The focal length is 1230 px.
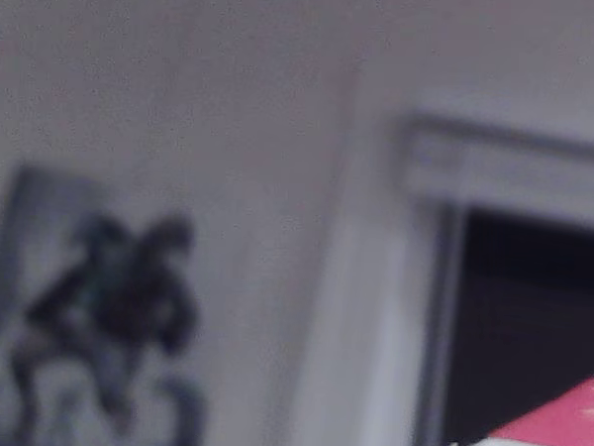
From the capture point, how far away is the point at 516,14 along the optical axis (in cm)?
134.1

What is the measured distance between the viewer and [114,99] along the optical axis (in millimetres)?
1273

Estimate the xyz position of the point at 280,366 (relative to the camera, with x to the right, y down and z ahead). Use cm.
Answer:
(-1.8, 13.1, 111.6)

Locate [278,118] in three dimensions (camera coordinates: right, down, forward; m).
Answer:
(-0.020, -0.107, 1.261)

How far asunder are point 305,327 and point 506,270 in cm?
20.4

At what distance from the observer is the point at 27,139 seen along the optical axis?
1245 mm

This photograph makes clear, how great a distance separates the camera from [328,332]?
113.1 centimetres

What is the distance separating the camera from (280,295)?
45.39 inches

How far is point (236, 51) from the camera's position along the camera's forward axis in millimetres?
1307

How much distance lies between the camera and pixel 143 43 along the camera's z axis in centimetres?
131.2

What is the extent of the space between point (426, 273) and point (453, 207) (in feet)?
0.258

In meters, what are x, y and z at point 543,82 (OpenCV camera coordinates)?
(0.263, -0.151, 1.291)

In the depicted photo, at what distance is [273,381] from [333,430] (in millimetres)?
73

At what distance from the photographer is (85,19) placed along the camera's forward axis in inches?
52.49

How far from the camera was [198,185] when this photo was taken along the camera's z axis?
121.8 cm
